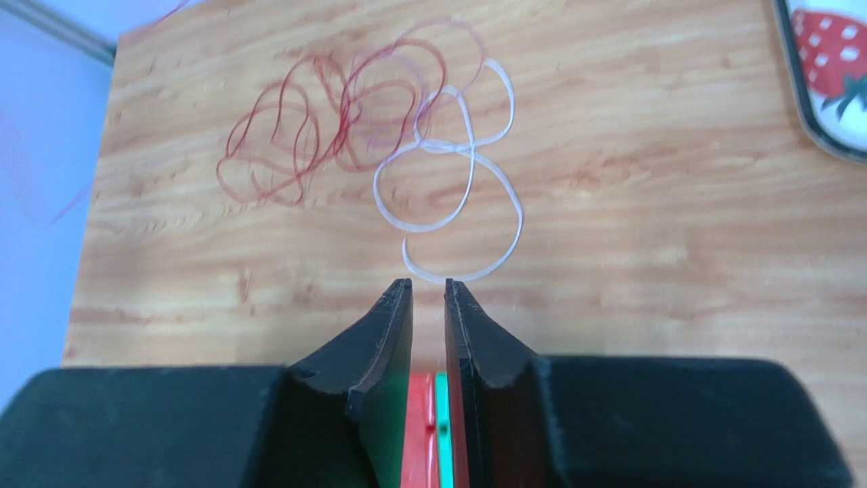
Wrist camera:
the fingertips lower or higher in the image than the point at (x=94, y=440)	higher
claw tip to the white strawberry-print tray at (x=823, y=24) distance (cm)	37
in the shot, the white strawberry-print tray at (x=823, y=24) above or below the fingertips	above
